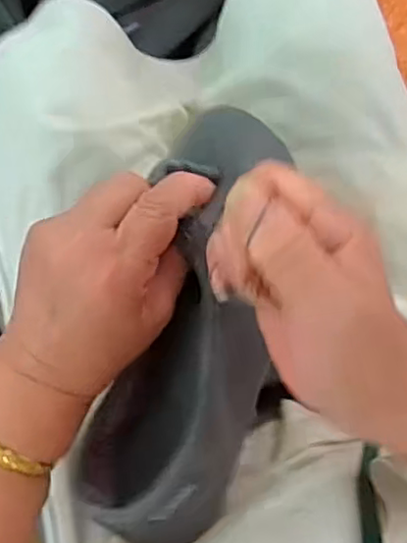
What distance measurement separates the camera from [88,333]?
0.965 feet

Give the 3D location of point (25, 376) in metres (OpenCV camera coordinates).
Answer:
(-0.085, 0.049, 0.314)

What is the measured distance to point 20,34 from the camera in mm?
434

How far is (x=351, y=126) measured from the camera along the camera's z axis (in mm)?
402

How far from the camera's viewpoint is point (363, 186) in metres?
0.40

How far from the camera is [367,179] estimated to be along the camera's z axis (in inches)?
15.64

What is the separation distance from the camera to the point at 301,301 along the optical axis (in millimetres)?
229

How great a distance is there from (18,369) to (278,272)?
0.502 feet

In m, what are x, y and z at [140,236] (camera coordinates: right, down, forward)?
(-0.028, -0.017, 0.293)

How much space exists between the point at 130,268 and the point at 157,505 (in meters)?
0.12

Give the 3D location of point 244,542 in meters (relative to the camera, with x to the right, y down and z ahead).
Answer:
(0.021, 0.129, 0.315)

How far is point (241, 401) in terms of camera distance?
1.129 ft

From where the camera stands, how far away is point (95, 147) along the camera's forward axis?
401mm

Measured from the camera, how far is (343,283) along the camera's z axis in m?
0.23

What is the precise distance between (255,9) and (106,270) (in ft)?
0.82

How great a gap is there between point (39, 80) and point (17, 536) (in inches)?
10.72
